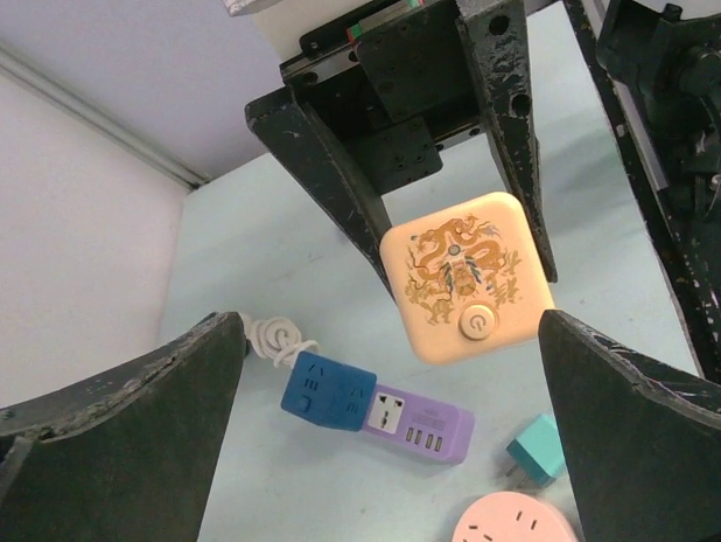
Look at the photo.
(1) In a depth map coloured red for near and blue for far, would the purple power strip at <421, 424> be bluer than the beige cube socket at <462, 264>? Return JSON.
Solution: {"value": "yes"}
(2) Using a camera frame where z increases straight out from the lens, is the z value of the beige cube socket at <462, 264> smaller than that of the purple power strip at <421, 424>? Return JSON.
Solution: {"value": "yes"}
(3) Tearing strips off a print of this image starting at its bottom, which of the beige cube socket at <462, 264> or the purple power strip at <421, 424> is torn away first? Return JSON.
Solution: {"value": "the purple power strip"}
